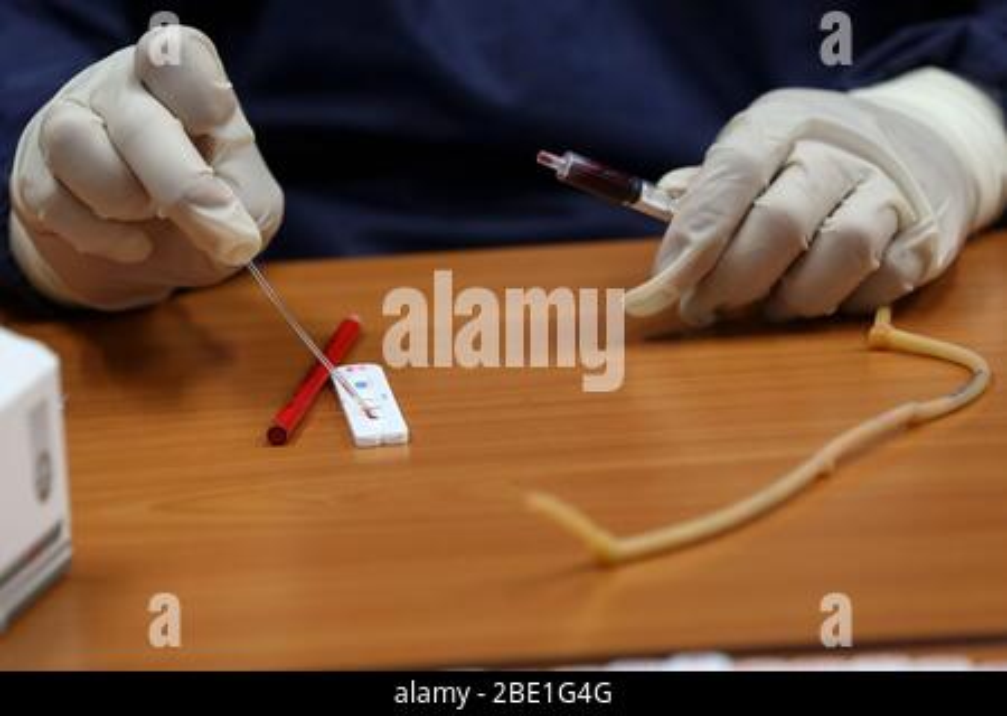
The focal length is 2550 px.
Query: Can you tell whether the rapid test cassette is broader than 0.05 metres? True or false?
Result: false
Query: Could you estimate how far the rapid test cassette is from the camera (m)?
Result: approximately 1.20 metres
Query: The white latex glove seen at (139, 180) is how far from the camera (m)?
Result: approximately 1.20 metres
